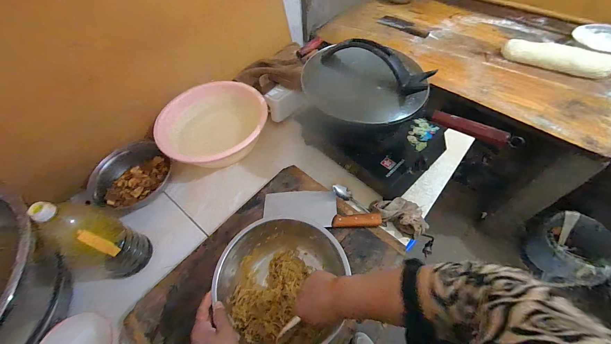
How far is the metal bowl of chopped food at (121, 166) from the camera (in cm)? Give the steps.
Edges: (85, 190), (164, 155)
Actual size ≈ 25.9 cm
Apparent size = √((164 - 85)² + (190 - 155)²) = 86 px
Focal length ≈ 260 px
Distance from the camera = focal length × actual size / apparent size = 260 × 25.9 / 86 = 78.3 cm
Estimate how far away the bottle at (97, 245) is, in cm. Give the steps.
Edges: (31, 204), (138, 272)
Actual size ≈ 27.2 cm
Apparent size = √((138 - 31)² + (272 - 204)²) = 127 px
Distance from the camera = focal length × actual size / apparent size = 260 × 27.2 / 127 = 55.7 cm
